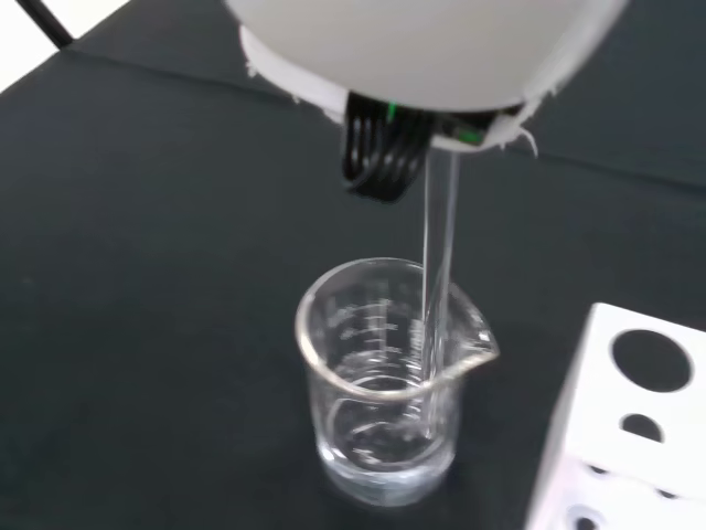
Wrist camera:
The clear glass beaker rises 0.096 m from the table.
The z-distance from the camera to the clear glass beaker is 0.255 m.
